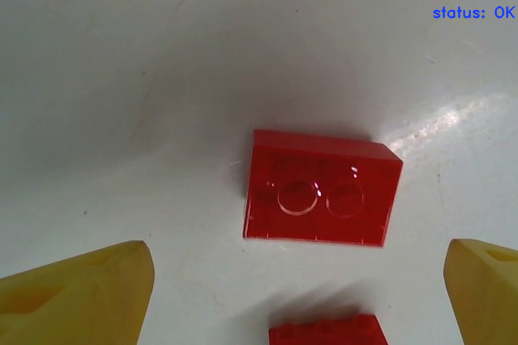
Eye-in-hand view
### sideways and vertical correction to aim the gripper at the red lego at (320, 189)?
Just 0.7 cm to the right and 0.4 cm up.

